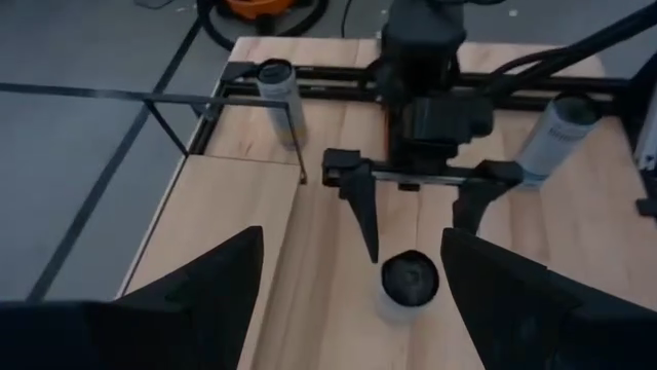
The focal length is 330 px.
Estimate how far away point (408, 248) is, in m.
0.488
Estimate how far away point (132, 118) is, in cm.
191.9
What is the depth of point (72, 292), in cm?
138.6
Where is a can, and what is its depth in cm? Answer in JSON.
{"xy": [274, 76], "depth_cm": 47.2}
